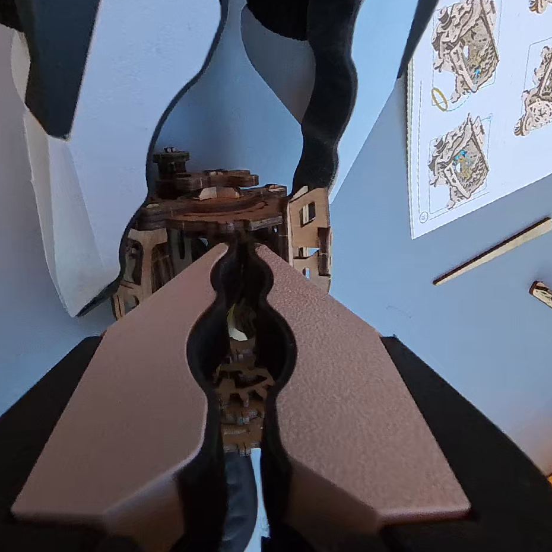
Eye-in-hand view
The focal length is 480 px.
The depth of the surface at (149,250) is 5.4 inches.
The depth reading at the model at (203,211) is 5.5 inches.
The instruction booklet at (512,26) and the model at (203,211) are 8.2 inches apart.
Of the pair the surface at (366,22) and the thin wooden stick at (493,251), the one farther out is the thin wooden stick at (493,251).
